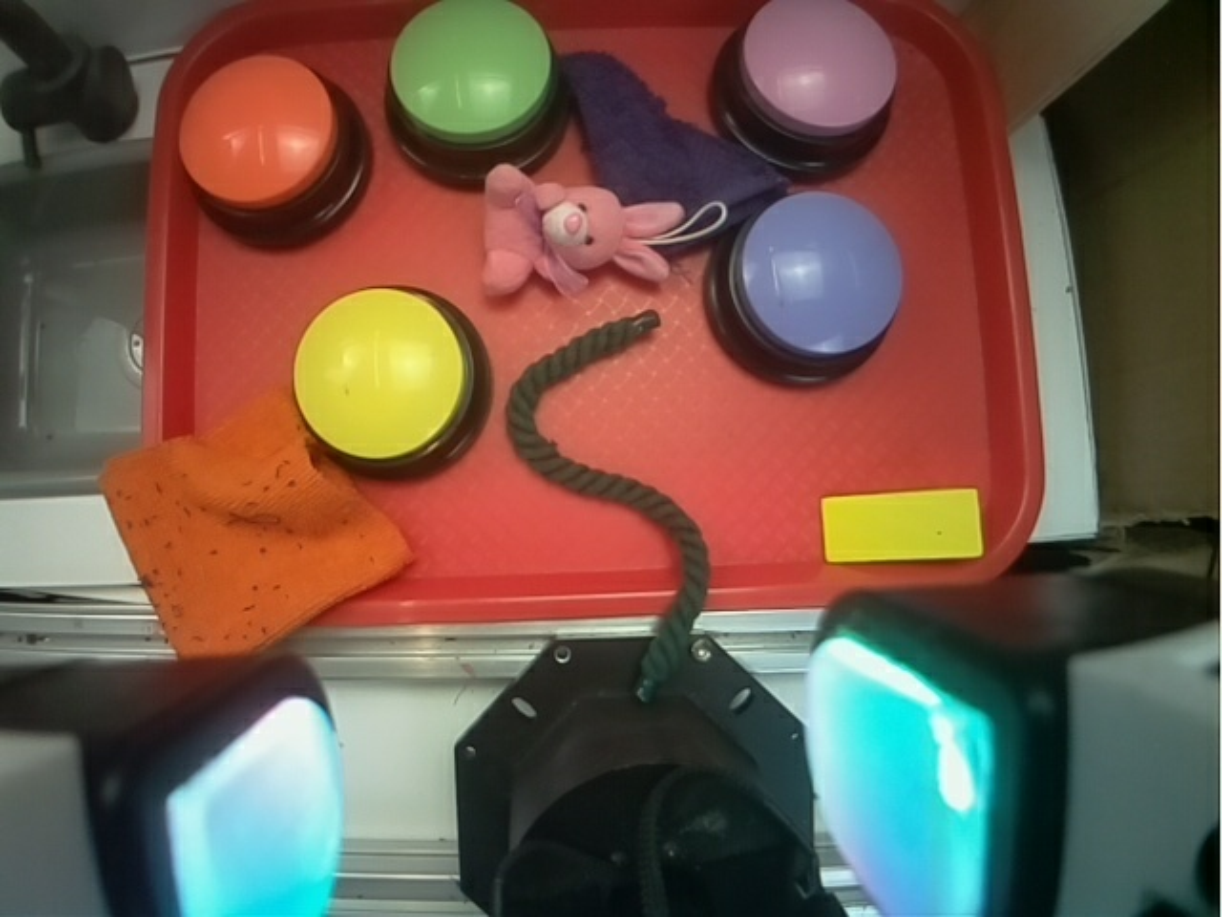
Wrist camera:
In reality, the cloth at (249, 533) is 9.6 centimeters wide.
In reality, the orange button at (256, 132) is 7.3 centimeters wide.
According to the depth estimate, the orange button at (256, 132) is 26.7 centimeters from the camera.
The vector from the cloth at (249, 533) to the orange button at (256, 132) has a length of 17.6 centimeters.
